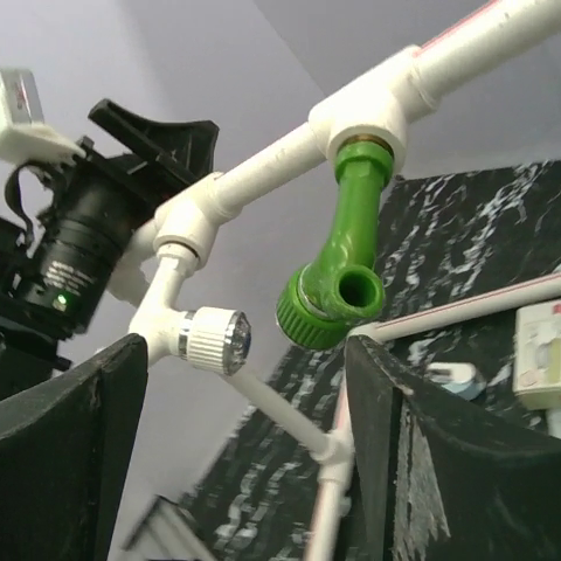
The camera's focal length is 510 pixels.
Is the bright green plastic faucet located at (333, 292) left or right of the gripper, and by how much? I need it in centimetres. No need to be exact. 3 centimetres right.
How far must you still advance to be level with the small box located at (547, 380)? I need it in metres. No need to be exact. 0.15 metres.
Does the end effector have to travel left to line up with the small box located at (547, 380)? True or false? False.
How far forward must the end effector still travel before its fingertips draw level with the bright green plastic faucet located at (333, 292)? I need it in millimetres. 36 millimetres.
